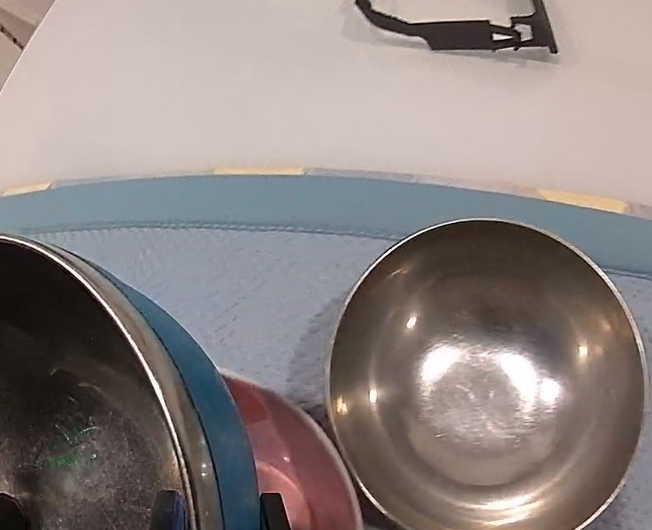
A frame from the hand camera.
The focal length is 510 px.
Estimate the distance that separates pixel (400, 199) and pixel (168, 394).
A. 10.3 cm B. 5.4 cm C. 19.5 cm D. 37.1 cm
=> C.
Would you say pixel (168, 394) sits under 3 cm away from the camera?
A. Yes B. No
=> B.
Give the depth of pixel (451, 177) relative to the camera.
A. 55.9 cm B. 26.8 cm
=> B.
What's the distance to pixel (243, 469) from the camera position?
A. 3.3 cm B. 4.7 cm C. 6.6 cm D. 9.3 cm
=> D.
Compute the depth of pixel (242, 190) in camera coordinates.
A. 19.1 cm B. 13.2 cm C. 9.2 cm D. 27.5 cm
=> D.
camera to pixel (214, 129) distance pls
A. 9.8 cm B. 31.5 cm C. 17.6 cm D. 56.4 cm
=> B.
